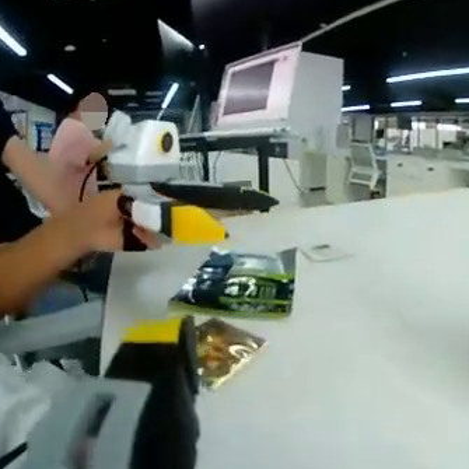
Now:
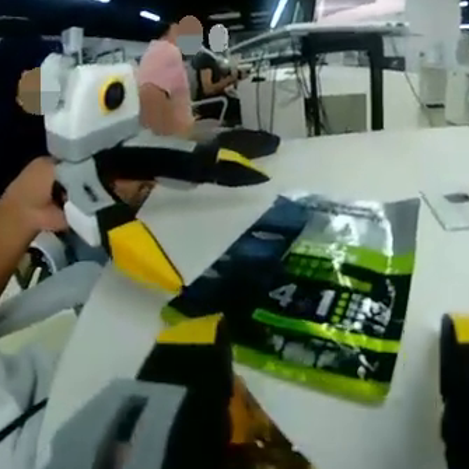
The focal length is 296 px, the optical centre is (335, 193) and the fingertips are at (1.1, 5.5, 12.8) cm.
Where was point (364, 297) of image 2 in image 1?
[272, 293]
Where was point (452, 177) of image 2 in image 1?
[319, 237]
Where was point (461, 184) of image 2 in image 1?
[325, 239]
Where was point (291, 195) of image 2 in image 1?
[219, 250]
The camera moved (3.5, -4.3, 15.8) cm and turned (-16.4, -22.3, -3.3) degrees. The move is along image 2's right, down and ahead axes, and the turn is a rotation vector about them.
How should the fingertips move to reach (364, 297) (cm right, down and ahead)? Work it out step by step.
In image 1: (272, 293)
Lens distortion: small
Without the rotation = (272, 293) rotated by (16.4, 22.3, 3.3) degrees = (387, 203)
Disparity in y = 203 - 297 = -94 px
Pixels from centre = 203 - 193 = 10 px
Depth = (focal length * move down - pixels from centre * move ahead) / disparity = (296 * (-4.3) - 10 * 15.8) / (-94) = (-1272.8 - 158) / (-94) = -1430.8 / (-94) = 15.2 cm
Right of the camera: about 1.6 cm
Down from the camera: about 5.6 cm
Offset = (right, down, depth) - fingertips = (1.6, 5.6, 15.2) - (1.1, 5.5, 12.8) = (0.5, 0.1, 2.4) cm
Between the fingers? no
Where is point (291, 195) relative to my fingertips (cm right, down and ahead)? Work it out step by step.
In image 1: (219, 250)
Lens distortion: too large to triangulate
Estimated depth: about 26.1 cm
Right of the camera = (x - centre x) * depth / focal length = (291 - 335) * 26.1 / 296 = -3.9 cm
Down from the camera = (y - centre y) * depth / focal length = (195 - 193) * 26.1 / 296 = 0.2 cm
Offset = (right, down, depth) - fingertips = (-3.9, 0.2, 26.1) - (1.1, 5.5, 12.8) = (-5.0, -5.3, 13.3) cm
Between the fingers? no
